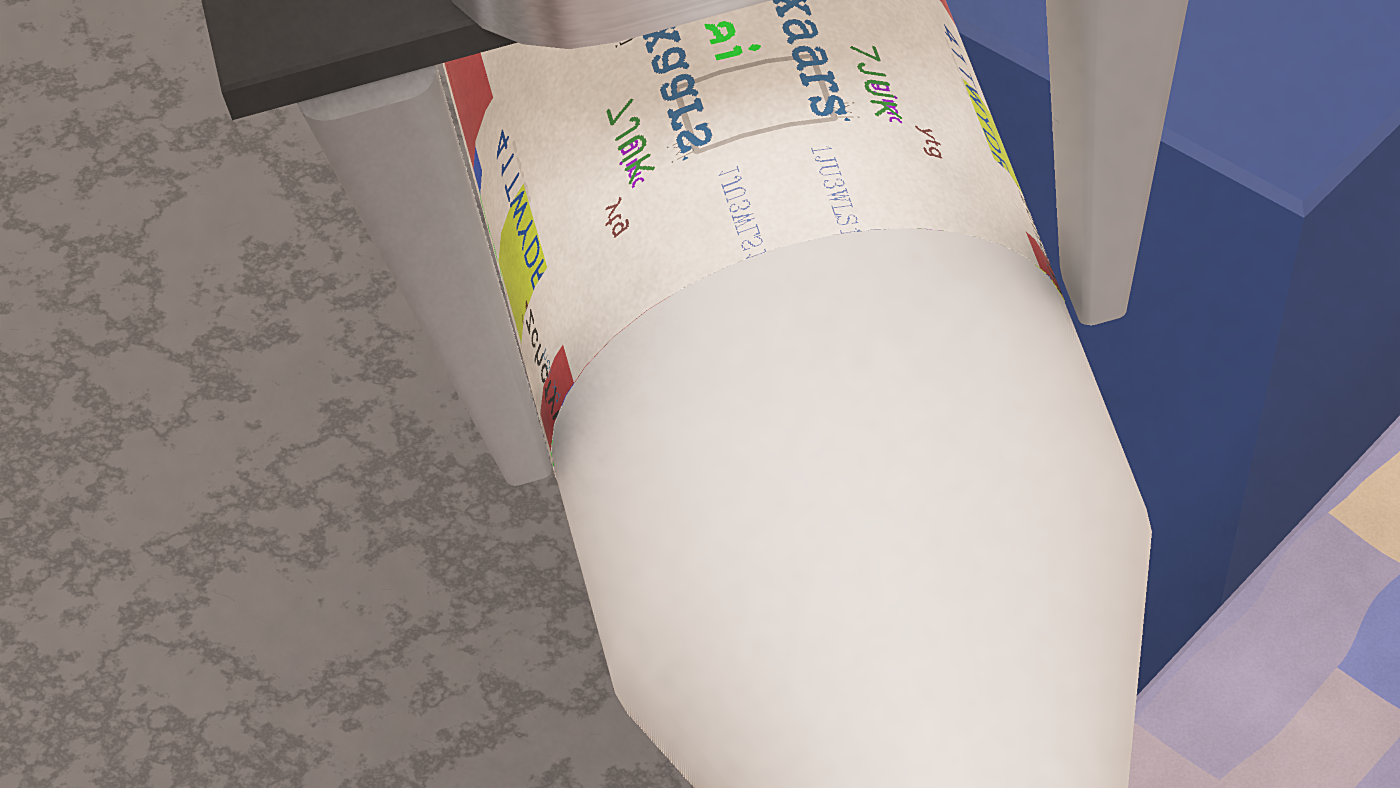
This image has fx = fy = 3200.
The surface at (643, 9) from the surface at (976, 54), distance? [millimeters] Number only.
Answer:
989
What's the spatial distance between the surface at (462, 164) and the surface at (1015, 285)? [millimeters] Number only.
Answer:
89
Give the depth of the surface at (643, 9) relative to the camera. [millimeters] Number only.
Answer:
348
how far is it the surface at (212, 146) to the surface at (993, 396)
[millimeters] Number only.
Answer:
1861
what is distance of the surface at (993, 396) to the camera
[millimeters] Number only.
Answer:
411
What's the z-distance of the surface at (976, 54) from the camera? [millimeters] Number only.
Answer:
1325
